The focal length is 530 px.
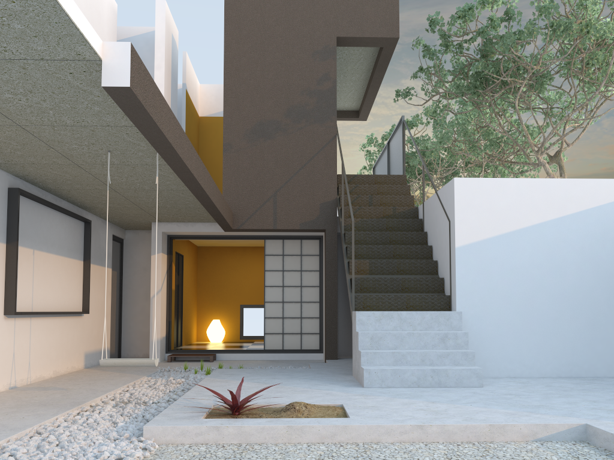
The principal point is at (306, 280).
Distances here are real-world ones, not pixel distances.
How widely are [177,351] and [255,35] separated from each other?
514 centimetres

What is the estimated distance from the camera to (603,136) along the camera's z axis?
1799cm

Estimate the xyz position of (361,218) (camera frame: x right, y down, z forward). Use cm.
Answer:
(78, -89, 762)

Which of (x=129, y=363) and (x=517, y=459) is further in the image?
(x=129, y=363)

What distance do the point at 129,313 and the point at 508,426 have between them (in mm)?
7078

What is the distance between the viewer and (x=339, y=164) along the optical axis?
2062cm

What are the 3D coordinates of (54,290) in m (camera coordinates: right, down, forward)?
(-3.02, 0.13, 6.33)

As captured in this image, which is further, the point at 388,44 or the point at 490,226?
the point at 388,44

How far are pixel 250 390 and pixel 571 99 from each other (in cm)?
724

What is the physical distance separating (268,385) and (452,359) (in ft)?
6.11

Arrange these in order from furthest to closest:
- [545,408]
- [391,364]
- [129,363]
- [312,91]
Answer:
[312,91] → [391,364] → [129,363] → [545,408]

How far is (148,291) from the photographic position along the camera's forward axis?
9061 millimetres

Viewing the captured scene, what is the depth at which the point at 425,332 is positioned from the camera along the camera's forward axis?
5.52 meters

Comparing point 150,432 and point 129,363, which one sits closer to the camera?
point 150,432

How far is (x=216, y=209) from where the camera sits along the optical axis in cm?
648

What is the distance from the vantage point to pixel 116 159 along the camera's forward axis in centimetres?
486

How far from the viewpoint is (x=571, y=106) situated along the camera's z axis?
31.2ft

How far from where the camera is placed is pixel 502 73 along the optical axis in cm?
772

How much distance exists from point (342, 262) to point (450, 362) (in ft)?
11.3

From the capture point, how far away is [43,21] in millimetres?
2539

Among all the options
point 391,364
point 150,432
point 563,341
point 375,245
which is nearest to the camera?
point 150,432

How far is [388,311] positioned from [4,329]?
3.93 metres

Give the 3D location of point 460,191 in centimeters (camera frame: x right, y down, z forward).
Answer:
(174, -100, 599)
